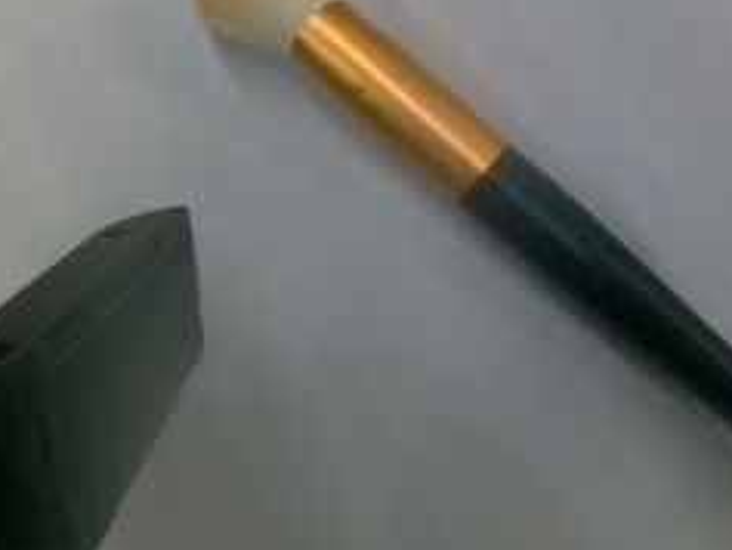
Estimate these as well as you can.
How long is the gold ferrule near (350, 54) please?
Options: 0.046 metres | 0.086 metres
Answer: 0.046 metres
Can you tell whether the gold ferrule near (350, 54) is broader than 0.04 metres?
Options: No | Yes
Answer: No
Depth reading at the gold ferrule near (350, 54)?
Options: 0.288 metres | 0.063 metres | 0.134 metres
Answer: 0.134 metres
